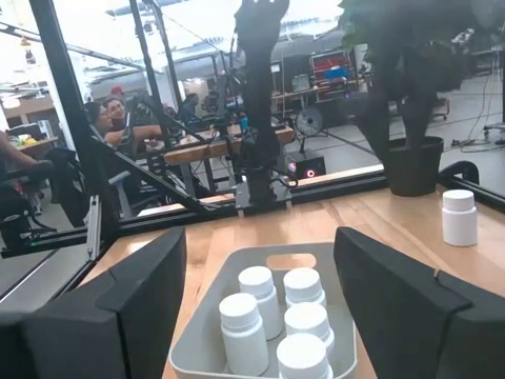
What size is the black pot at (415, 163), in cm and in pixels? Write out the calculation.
Actual size ≈ 9.7 cm
Edges: (413, 148), (413, 196)
Apparent size = 196 − 148 = 48 px
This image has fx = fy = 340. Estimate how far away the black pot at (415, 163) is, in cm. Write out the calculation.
Distance from the camera = focal length × actual size / apparent size = 340 × 9.7 / 48 = 68.7 cm
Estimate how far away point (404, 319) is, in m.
0.071
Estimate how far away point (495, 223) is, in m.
0.511
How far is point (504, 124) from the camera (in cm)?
361.6
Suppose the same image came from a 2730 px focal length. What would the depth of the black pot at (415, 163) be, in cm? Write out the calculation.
Distance from the camera = focal length × actual size / apparent size = 2730 × 9.7 / 48 = 551.7 cm
